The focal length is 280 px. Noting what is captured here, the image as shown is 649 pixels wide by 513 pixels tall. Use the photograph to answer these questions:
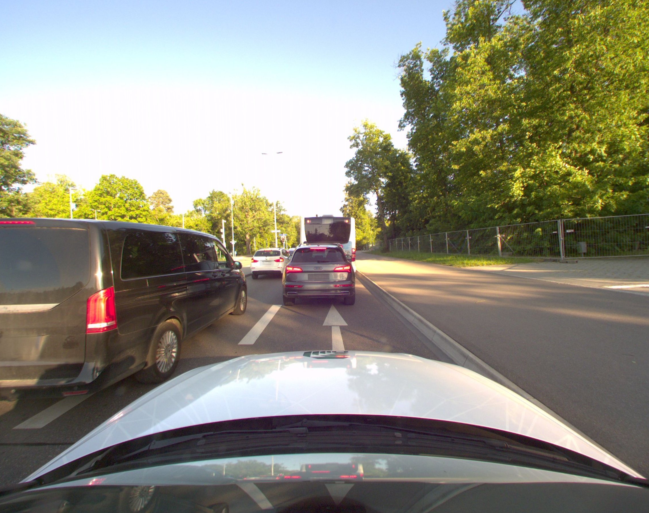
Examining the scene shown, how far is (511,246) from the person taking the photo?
1662 centimetres

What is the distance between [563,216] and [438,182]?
1350cm

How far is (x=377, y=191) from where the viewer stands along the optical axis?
39.2 meters

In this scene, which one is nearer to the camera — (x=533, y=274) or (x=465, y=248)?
(x=533, y=274)

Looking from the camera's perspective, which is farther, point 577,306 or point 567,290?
point 567,290

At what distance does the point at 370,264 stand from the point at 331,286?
13750 millimetres

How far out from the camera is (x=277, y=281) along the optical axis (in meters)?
12.8

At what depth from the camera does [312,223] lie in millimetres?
12503

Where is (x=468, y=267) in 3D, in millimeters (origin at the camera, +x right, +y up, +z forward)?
(7110, -513, 13757)

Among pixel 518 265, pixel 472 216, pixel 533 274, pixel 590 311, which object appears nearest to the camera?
pixel 590 311

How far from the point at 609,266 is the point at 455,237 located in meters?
13.6

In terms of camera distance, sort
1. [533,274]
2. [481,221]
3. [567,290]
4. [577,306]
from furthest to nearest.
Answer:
[481,221], [533,274], [567,290], [577,306]

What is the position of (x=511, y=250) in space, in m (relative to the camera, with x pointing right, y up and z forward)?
(11.24, 0.38, 16.72)

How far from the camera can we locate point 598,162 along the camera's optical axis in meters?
16.5

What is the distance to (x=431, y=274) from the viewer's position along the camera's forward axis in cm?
1144

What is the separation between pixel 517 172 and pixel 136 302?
19.3 m

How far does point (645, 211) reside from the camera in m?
12.8

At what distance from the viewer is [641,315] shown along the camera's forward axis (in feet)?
14.8

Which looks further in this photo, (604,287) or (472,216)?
(472,216)

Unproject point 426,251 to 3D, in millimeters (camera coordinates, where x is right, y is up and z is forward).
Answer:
(10274, 535, 27949)

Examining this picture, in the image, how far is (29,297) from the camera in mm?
2285

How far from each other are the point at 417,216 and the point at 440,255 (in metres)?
13.9

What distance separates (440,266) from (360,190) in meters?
24.4
